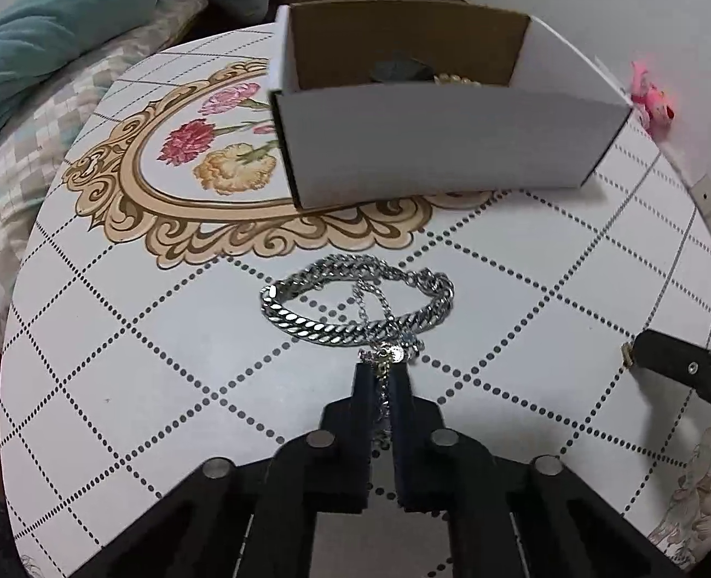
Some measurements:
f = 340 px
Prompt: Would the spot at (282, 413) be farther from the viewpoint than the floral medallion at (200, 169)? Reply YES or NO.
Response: NO

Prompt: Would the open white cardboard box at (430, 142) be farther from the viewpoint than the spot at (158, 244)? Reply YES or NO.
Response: NO

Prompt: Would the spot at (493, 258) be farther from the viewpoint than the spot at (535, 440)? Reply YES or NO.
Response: YES

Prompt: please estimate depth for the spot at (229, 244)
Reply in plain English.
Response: It's roughly 0.16 metres from the lens.

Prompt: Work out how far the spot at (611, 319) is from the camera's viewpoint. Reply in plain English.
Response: I'd estimate 0.14 metres.

